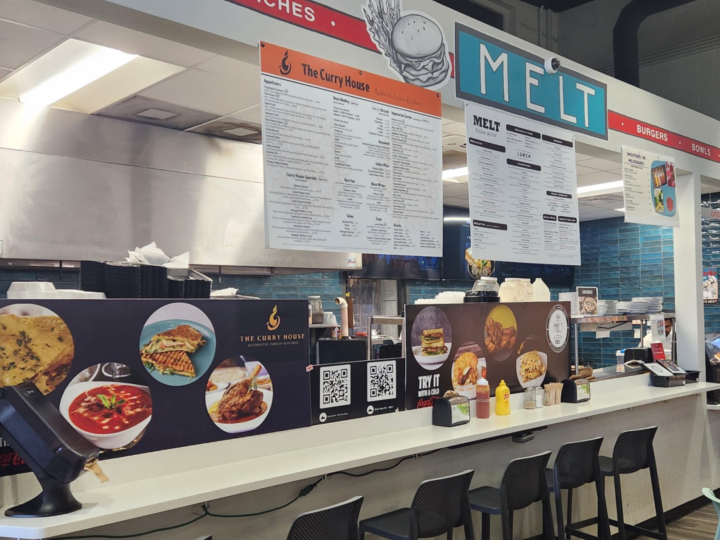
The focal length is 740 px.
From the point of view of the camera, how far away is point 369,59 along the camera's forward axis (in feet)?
11.2

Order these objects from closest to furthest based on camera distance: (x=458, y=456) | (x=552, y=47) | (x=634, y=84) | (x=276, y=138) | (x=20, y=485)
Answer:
(x=20, y=485) < (x=276, y=138) < (x=458, y=456) < (x=634, y=84) < (x=552, y=47)

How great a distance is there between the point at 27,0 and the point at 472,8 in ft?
19.0

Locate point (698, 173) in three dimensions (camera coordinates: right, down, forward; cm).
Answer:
(265, -76, 568)

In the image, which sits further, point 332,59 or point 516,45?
point 516,45

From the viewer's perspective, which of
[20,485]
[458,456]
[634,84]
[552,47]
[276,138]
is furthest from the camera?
[552,47]

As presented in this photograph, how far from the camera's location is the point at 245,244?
5499 mm

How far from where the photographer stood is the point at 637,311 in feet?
19.7

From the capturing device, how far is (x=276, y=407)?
302 cm

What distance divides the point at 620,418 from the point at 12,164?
4.02m

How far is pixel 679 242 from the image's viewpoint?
563 centimetres

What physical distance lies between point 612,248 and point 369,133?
20.9 feet

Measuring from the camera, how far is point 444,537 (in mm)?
3663

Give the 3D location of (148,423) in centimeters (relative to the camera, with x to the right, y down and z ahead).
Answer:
(-75, 55, 265)

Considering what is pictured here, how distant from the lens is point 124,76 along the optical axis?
4.17 metres

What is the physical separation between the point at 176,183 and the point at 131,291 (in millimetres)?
2455

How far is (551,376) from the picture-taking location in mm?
4422

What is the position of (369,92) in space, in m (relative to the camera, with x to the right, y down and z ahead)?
(0.05, -0.80, 3.38)

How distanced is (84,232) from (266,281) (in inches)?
66.8

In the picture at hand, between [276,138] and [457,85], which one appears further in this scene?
[457,85]

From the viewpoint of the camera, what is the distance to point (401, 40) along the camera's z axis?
3.55 m

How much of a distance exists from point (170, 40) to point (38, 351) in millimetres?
1366

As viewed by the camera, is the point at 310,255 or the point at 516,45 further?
the point at 310,255
